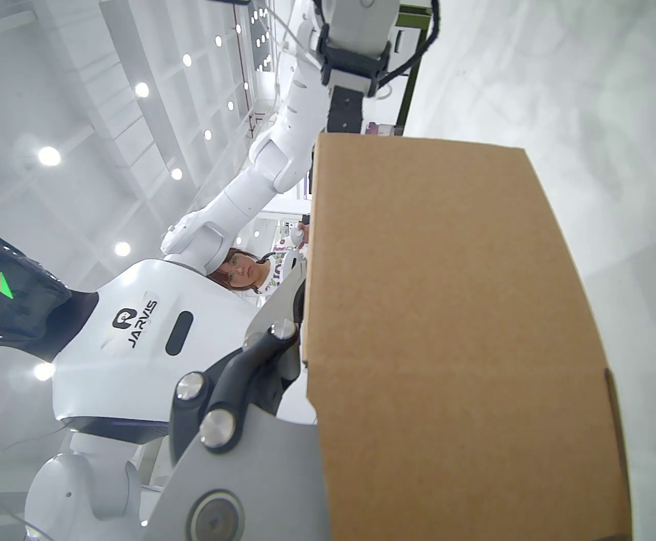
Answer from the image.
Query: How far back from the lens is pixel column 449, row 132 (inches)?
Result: 14.1 in from the camera.
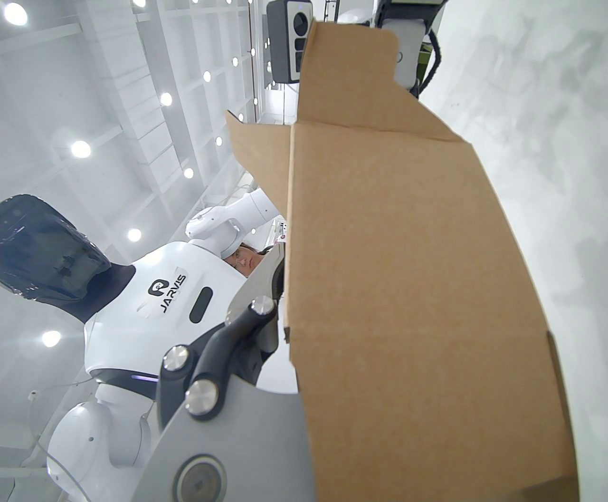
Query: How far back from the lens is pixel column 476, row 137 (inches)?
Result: 11.7 in from the camera.
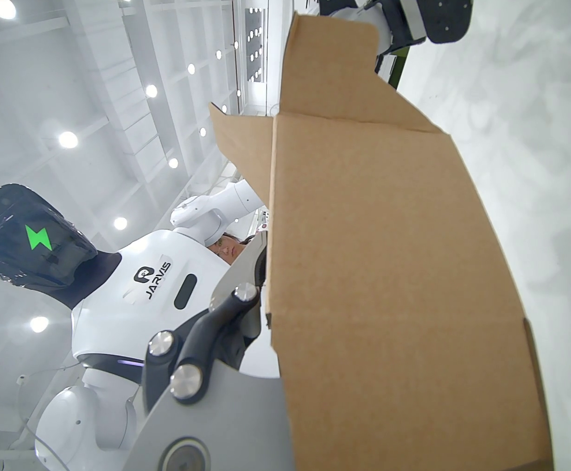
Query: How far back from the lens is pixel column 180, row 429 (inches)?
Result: 1.9 in from the camera.
